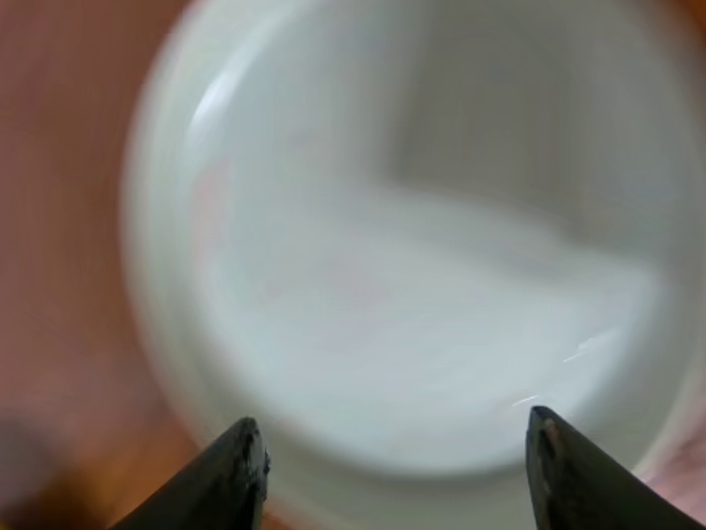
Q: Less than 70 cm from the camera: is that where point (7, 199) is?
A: yep
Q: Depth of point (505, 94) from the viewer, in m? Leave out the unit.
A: 0.139
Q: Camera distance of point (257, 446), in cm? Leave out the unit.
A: 9.4
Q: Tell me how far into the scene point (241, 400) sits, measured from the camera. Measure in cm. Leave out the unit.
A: 20.9
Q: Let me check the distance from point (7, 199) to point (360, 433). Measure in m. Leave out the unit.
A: 0.225
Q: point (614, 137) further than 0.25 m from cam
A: nope
